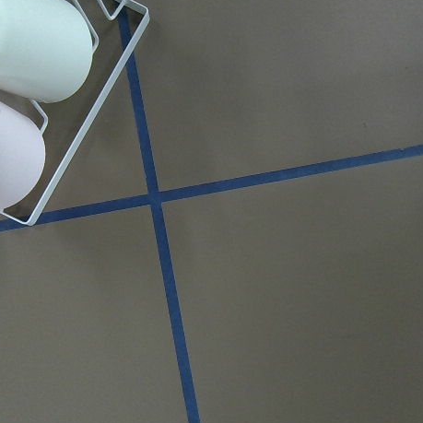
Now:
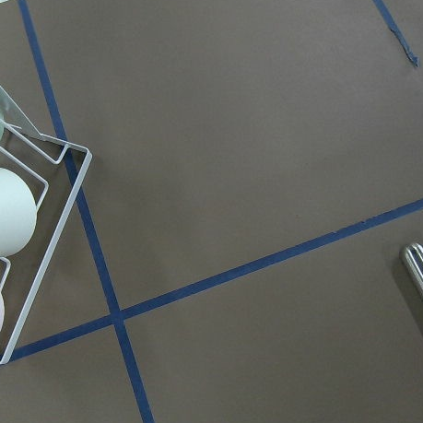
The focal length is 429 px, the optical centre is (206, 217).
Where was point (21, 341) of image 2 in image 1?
[50, 205]
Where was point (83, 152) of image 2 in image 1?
[140, 13]
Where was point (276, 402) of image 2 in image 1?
[309, 311]
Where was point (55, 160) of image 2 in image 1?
[110, 15]
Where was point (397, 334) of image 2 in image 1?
out of view
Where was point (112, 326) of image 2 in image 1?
[149, 207]
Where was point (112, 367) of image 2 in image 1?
[144, 248]
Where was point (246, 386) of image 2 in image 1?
[280, 290]
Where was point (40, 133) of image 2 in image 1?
out of view
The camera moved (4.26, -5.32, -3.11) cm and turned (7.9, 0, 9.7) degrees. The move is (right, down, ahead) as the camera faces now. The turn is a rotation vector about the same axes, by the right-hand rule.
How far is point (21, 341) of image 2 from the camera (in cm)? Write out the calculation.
Same point in image 1: (50, 205)
Lens distortion: small
With the camera's turn undone = (50, 205) rotated by (-7.9, 0, -9.7) degrees = (54, 291)
Parallax in y = 291 - 341 = -50 px
Pixels from centre = 291 - 217 = 74 px
Depth = (focal length × move down - pixels from centre × move ahead) / parallax = (429 × (-5.32) - 74 × (-3.11)) / (-50) = (-2282.28 - (-230.14)) / (-50) = -2052.14 / (-50) = 41.0 cm
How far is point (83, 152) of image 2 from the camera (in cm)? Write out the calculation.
Same point in image 1: (140, 13)
Lens distortion: small
With the camera's turn undone = (140, 13) rotated by (-7.9, 0, -9.7) degrees = (116, 94)
Parallax in y = 94 - 152 = -58 px
Pixels from centre = 94 - 217 = -123 px
Depth = (focal length × move down - pixels from centre × move ahead) / parallax = (429 × (-5.32) - (-123) × (-3.11)) / (-58) = (-2282.28 - 382.53) / (-58) = -2664.81 / (-58) = 45.9 cm
